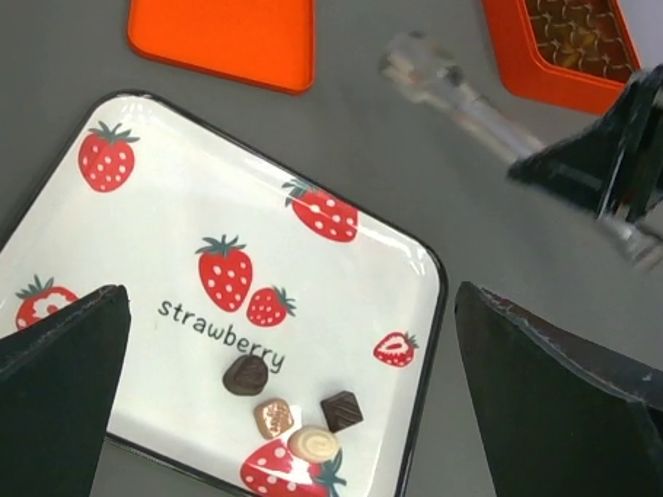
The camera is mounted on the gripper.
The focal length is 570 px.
Looking through the camera, the surface at (110, 107) is about 0.456 meters away.
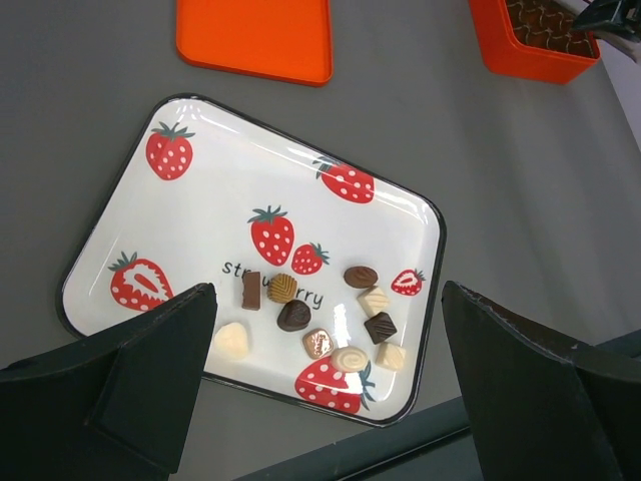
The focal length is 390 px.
Looking through the camera, the surface at (51, 313) is about 0.331 meters away.
